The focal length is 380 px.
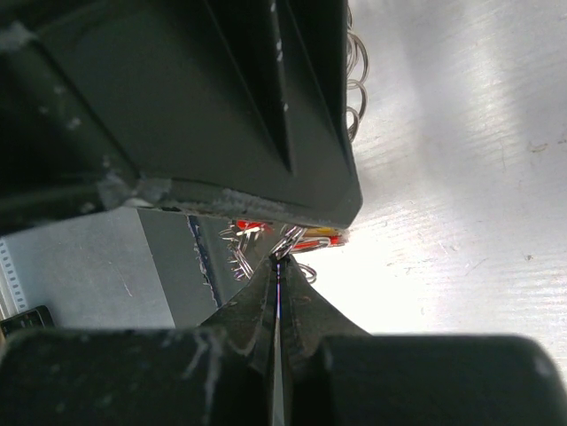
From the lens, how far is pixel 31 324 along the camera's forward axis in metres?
0.53

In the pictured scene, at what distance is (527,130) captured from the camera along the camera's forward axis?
0.18 m

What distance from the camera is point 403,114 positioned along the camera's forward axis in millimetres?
214

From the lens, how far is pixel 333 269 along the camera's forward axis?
25.9cm

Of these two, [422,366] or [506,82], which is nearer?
[422,366]

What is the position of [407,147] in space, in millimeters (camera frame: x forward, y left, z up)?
(217, -70, 37)

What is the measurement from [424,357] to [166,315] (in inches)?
14.91

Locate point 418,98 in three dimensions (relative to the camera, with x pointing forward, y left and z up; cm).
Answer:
(20.8, -7.3, 6.2)

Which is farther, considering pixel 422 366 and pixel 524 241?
pixel 524 241

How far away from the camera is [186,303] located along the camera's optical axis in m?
0.35

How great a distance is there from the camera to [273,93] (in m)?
0.08

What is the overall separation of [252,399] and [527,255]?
193 millimetres

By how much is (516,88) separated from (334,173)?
0.13m

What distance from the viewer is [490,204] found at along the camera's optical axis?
200 mm

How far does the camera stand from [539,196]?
7.39 inches

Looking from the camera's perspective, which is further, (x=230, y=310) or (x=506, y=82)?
(x=506, y=82)

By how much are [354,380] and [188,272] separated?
0.33 meters
